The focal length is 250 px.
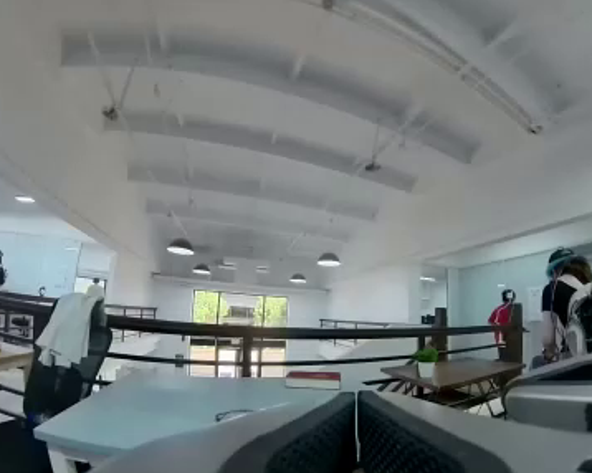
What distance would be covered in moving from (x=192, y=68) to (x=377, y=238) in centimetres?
495.5

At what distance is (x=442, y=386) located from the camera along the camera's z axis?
3.438 feet

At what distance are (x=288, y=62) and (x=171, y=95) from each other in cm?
174.1

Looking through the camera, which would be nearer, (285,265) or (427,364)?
(427,364)

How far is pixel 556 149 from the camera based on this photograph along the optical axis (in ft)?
6.87

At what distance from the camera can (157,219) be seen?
621.8 centimetres

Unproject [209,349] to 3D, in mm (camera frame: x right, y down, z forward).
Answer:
(-2533, 3060, 6566)

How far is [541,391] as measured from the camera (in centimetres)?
8.6

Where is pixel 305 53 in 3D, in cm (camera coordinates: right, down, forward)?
(1.3, -203.6, 254.9)

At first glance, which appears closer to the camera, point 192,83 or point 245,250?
point 192,83

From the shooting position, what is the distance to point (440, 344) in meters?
3.46

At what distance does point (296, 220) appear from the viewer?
662.2cm

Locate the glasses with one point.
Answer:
(225, 414)

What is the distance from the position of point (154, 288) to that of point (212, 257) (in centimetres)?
178.7

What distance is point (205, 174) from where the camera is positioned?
5.26 metres

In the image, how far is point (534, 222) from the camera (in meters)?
2.33

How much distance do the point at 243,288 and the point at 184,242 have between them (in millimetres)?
2405

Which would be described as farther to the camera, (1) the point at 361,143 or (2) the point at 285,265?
(2) the point at 285,265
